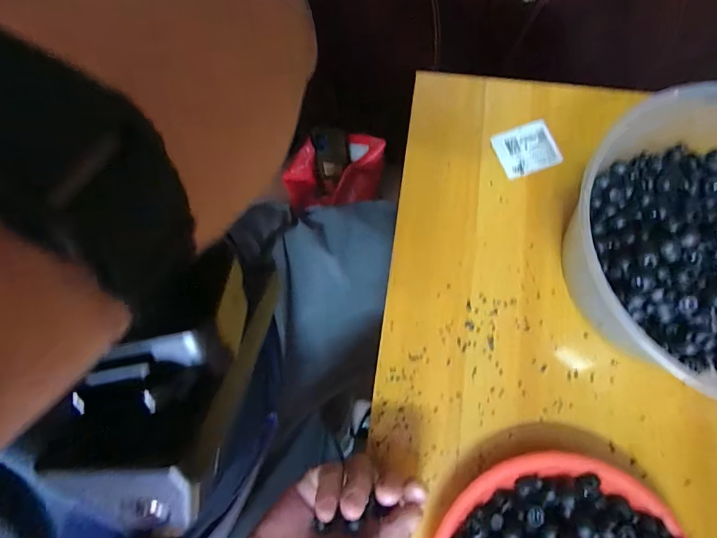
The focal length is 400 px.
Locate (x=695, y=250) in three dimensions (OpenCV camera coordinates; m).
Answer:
(0.254, -0.014, 0.280)

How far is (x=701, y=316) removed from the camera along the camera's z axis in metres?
0.280

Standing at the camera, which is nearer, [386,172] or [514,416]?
[514,416]

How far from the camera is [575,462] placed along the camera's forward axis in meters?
0.294

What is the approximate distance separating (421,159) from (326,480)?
11.40 inches

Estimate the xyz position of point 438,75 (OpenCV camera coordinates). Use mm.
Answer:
(86, -205, 405)

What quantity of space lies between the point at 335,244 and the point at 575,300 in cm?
26.0

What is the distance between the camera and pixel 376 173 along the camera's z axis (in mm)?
824

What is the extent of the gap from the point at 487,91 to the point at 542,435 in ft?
1.082

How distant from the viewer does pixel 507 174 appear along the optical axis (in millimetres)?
379

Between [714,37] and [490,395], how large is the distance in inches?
18.93

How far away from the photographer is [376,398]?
347 mm

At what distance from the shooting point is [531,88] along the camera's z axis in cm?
38.8

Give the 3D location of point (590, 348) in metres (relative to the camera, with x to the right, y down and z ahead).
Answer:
(0.201, 0.068, 0.332)

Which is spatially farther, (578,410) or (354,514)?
(578,410)

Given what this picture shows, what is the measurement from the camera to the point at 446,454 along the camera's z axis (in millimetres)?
330

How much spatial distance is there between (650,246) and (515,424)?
0.582ft

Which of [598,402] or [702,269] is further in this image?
[598,402]

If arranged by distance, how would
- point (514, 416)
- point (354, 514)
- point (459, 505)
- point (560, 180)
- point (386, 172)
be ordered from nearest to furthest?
point (354, 514) < point (459, 505) < point (514, 416) < point (560, 180) < point (386, 172)

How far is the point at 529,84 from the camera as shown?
15.37 inches

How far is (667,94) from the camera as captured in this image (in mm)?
272

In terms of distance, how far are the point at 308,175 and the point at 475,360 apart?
62.2 centimetres

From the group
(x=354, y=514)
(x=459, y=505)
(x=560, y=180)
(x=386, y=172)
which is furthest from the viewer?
(x=386, y=172)
